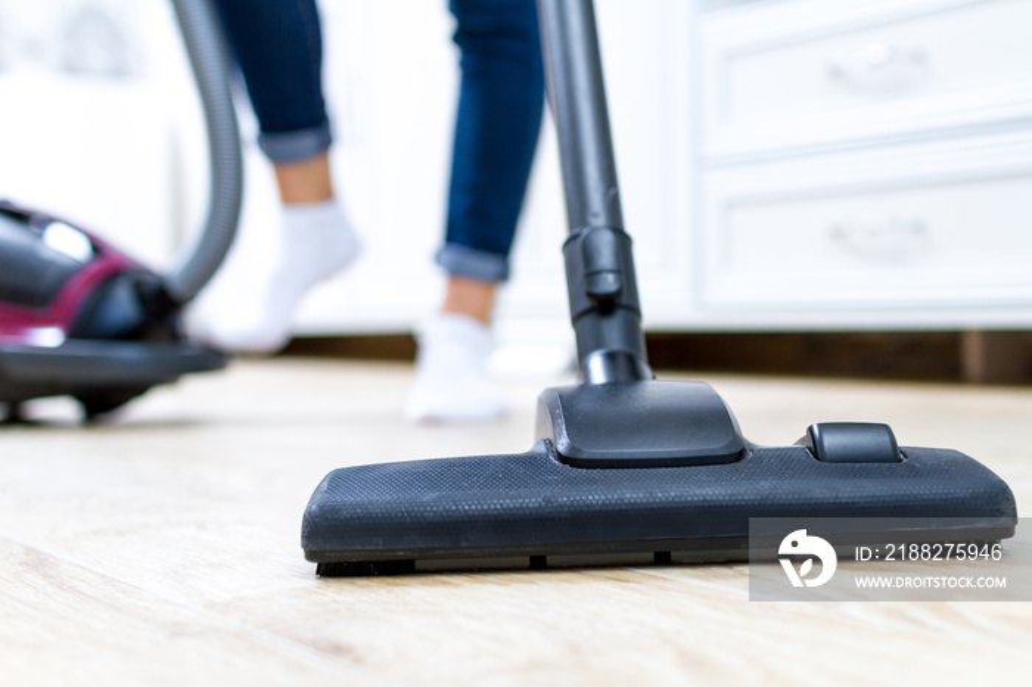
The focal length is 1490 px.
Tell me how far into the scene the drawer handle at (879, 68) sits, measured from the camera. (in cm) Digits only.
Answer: 187
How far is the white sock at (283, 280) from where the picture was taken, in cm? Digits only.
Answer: 169
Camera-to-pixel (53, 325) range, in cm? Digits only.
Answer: 162
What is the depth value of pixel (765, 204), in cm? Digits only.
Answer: 202
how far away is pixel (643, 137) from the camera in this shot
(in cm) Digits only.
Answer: 219
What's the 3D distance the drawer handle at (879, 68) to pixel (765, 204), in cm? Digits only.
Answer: 24
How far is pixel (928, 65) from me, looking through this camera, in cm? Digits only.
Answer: 185
